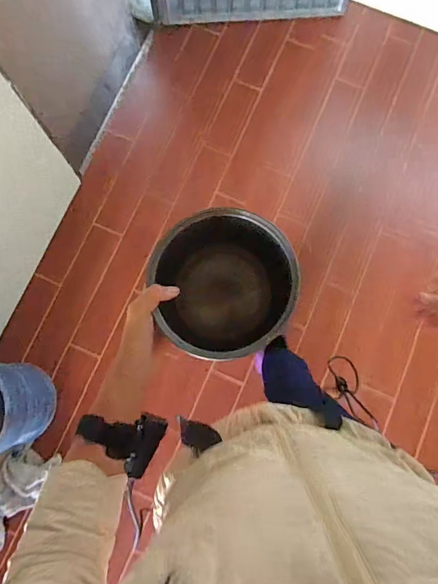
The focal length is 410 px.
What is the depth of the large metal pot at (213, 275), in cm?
53.8
